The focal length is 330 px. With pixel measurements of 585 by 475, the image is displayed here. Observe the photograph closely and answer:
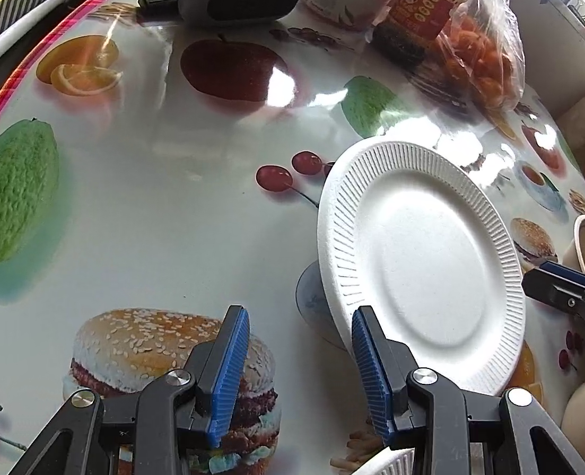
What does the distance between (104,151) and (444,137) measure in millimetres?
268

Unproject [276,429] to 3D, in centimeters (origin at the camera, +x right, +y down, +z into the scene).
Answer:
(-0.7, 8.3, 12.4)

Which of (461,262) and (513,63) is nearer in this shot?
(461,262)

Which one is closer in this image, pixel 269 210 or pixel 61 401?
pixel 61 401

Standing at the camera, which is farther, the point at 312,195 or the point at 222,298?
the point at 312,195

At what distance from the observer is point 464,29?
29.4 cm

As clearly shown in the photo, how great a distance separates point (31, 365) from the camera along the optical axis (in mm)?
98

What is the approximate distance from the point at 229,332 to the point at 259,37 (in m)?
0.25

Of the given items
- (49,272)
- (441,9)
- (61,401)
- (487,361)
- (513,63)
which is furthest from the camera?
(513,63)

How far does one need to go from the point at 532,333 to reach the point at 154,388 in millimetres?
256

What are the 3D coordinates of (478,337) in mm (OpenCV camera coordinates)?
(116, 63, 174)

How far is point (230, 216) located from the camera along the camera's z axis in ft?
0.53

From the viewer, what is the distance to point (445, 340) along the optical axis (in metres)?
0.16

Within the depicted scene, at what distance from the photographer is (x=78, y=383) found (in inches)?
4.11

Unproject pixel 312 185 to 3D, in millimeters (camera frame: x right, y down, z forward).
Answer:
(11, -30, 186)

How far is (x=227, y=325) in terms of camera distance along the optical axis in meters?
0.10

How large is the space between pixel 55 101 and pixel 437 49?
15.18 inches

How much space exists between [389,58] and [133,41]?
0.25m

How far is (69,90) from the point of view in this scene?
15.9cm

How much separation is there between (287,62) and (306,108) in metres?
0.06

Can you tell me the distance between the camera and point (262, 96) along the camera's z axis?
0.682 feet

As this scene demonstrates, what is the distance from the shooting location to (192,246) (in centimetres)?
14.8

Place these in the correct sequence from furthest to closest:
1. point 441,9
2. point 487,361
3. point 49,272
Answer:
1. point 441,9
2. point 487,361
3. point 49,272
